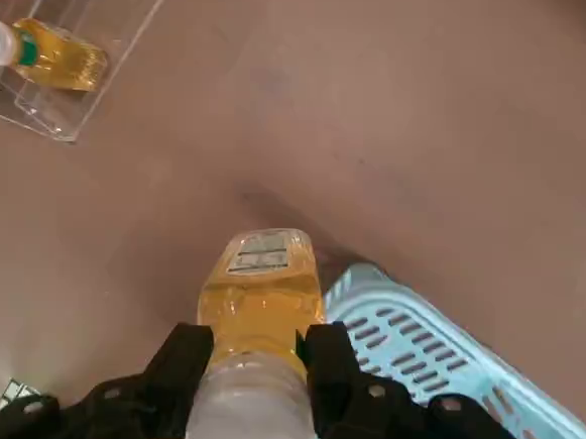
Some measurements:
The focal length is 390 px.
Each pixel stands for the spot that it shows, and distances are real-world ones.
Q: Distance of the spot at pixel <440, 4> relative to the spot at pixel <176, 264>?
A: 48 centimeters
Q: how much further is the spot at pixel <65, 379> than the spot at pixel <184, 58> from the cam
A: 12 centimeters
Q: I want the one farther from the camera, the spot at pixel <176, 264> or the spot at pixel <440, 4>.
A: the spot at pixel <176, 264>
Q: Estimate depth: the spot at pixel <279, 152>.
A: 51 centimeters
